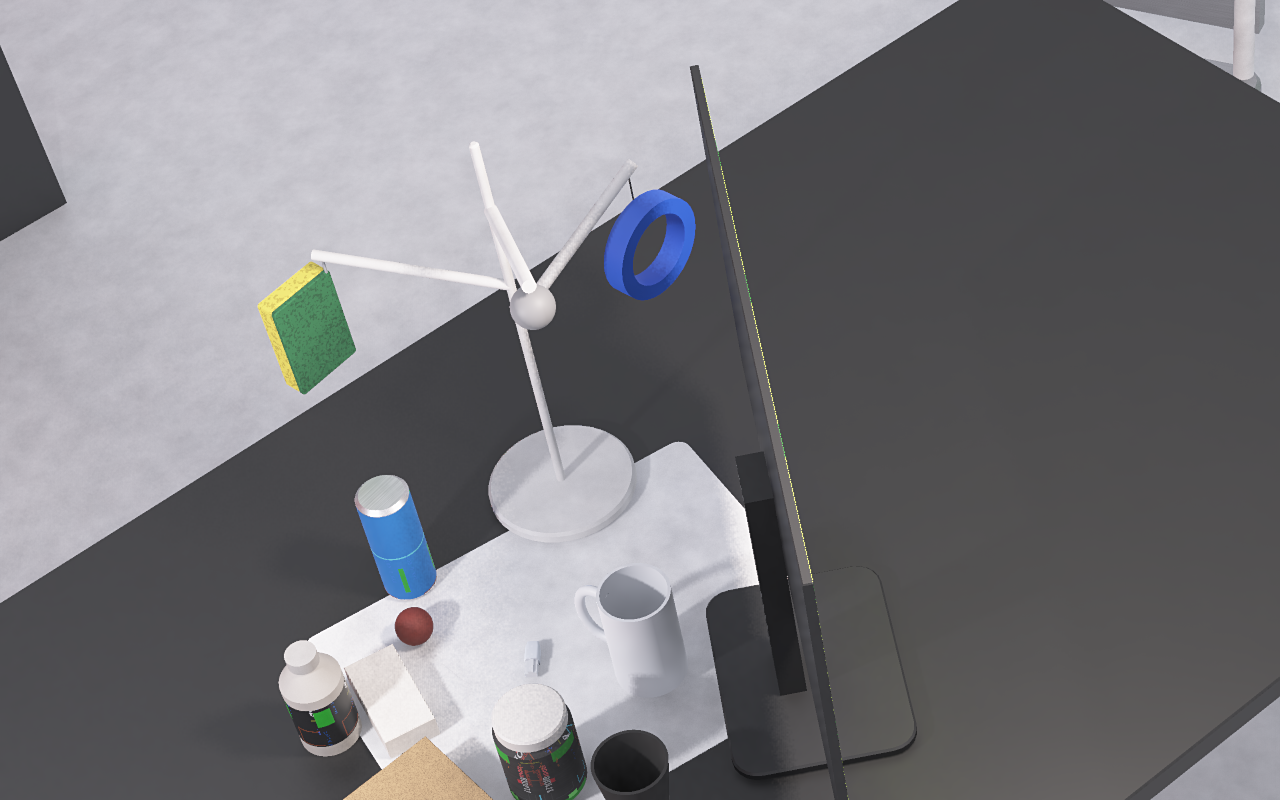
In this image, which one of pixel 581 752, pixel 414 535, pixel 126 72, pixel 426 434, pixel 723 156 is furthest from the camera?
pixel 126 72

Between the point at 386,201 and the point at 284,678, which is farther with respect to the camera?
the point at 386,201

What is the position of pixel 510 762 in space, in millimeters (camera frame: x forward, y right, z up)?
(2238, -115, -321)

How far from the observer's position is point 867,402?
257.4 centimetres

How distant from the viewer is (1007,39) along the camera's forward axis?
2937mm

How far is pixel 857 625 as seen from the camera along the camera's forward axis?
236.5 cm

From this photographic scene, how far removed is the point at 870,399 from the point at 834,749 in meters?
0.70

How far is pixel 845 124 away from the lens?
9.438 ft

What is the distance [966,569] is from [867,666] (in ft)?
0.50

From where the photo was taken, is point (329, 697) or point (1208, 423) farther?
point (1208, 423)

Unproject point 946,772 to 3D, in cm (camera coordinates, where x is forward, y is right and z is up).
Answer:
(224.9, 27.3, -33.2)

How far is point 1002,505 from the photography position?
96.56 inches

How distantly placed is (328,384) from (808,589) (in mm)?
2214

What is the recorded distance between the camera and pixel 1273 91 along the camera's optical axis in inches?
159.40

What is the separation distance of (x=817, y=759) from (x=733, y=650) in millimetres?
151

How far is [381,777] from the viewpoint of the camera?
2.29 metres

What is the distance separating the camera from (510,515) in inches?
99.30
